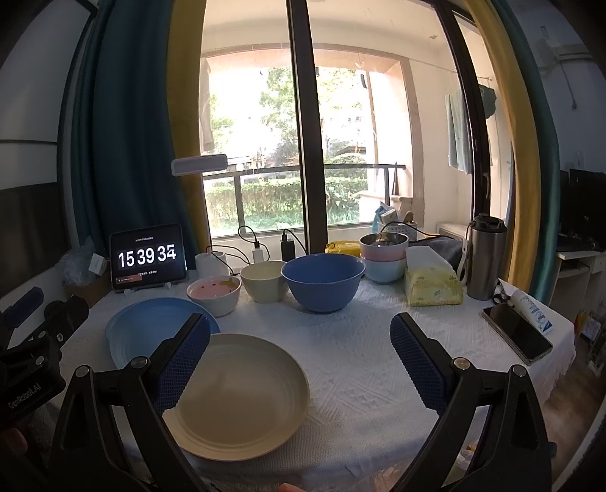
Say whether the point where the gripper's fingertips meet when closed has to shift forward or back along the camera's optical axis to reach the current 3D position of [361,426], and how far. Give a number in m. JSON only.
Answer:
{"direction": "forward", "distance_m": 0.064}

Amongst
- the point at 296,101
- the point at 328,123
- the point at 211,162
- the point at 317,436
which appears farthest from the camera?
the point at 328,123

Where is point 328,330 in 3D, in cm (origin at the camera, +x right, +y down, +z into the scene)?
(4.9, 14.4, 38.2)

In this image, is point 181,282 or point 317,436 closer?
point 317,436

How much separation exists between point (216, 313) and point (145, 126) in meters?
0.588

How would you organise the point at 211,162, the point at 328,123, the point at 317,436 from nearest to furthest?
the point at 317,436
the point at 211,162
the point at 328,123

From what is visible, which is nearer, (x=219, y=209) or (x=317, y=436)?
(x=317, y=436)

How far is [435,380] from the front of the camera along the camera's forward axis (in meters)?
0.063

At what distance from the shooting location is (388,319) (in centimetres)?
38.6

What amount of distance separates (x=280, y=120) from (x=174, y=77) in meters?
1.629

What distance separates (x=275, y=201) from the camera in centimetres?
217.9

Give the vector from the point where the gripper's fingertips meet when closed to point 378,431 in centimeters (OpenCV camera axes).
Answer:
(8.3, 16.1, 5.2)

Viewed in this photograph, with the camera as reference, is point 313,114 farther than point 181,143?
Yes

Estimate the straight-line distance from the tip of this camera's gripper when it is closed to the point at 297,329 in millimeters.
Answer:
286

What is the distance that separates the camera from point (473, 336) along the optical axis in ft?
0.927

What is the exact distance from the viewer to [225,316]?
445 millimetres

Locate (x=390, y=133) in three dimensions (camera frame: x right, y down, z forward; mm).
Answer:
(963, -1217, 2142)

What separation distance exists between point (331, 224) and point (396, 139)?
1.187 m

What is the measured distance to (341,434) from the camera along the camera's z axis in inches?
7.34

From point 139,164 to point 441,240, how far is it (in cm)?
91.9

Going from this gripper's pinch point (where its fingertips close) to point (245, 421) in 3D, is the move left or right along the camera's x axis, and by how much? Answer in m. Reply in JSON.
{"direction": "left", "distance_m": 0.063}

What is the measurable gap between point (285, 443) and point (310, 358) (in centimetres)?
14.7

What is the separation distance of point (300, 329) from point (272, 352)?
10.7 cm

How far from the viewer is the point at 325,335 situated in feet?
1.207

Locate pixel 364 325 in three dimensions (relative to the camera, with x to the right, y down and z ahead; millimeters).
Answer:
(114, 137, 384)

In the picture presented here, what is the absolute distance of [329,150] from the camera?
6.999 ft

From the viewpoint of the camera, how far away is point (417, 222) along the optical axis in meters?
2.253
